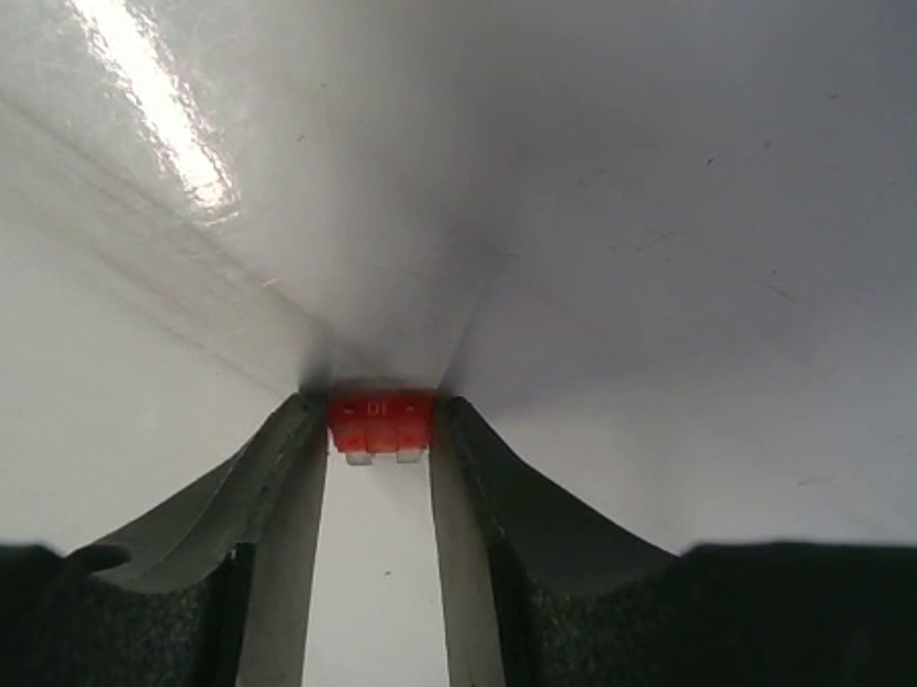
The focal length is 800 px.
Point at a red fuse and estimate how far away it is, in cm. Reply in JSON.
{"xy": [381, 419], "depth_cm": 14.7}
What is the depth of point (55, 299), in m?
0.134
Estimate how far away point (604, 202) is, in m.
0.120
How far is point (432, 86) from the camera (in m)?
0.107
